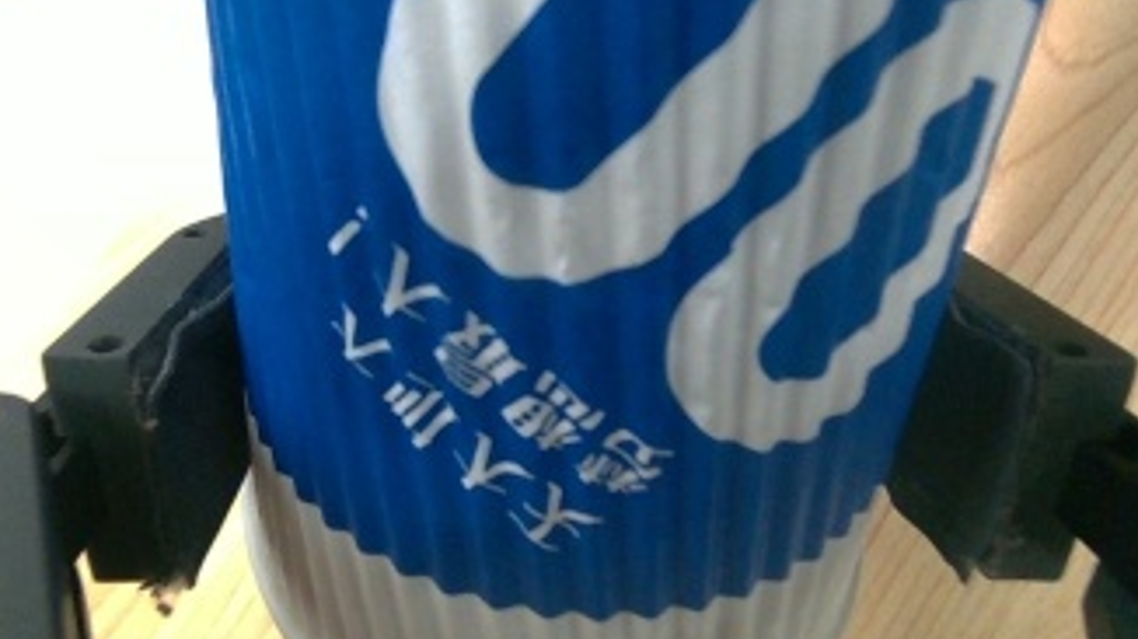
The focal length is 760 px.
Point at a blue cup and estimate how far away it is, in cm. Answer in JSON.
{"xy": [602, 232], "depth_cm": 5.5}
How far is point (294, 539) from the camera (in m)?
0.077
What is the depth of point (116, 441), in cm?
6.9
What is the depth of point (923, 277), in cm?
6.2
